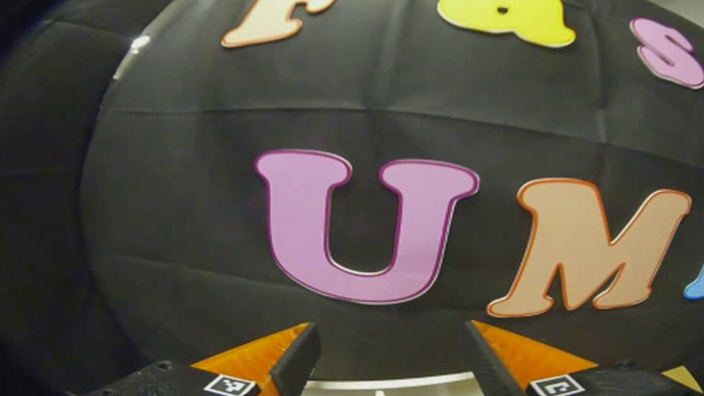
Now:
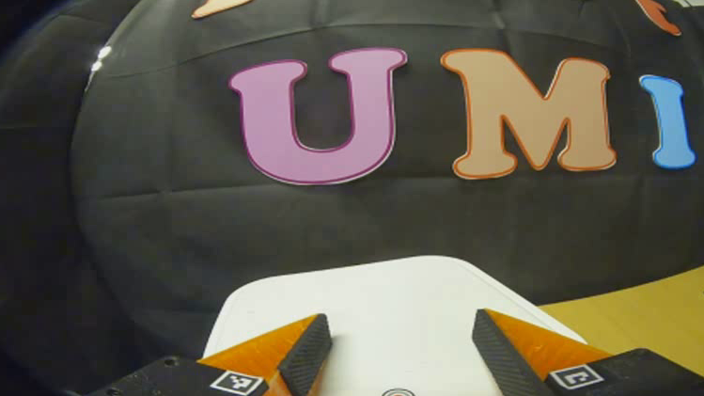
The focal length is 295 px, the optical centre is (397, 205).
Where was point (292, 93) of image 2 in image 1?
[330, 201]
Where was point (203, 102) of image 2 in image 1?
[224, 174]
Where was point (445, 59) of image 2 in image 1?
[523, 193]
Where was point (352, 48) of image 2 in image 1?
[412, 155]
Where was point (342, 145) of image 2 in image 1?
[378, 272]
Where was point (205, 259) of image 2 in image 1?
[219, 330]
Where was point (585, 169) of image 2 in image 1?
[614, 307]
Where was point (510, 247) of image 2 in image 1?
hidden
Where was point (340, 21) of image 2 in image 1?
[404, 103]
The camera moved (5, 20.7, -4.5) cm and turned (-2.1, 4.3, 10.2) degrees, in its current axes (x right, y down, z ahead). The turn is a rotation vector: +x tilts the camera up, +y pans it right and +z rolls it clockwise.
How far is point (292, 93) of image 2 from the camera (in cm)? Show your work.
Match in image 1: (330, 201)
Lens distortion: too large to triangulate
Estimated depth ≈ 44.7 cm
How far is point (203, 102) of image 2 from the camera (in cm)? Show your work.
Match in image 1: (224, 174)
Lens distortion: too large to triangulate
Estimated depth ≈ 43.8 cm
